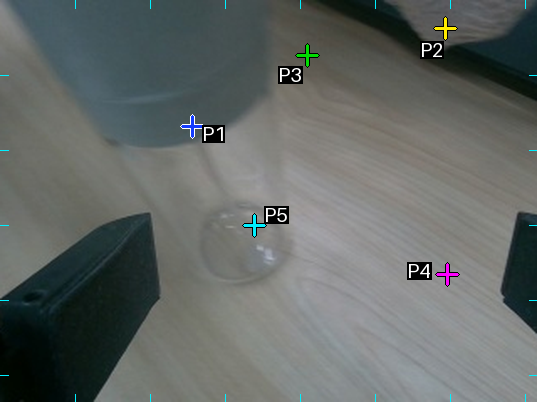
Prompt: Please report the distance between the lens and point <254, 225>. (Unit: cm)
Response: 21.9 cm.

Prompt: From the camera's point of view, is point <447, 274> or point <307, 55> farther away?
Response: Point <307, 55>.

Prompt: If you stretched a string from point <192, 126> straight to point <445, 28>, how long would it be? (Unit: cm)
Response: 19.5 cm.

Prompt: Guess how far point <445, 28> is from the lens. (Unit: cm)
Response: 21.6 cm.

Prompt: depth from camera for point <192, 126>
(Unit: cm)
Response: 9.9 cm.

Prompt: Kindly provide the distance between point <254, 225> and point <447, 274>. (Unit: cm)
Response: 11.1 cm.

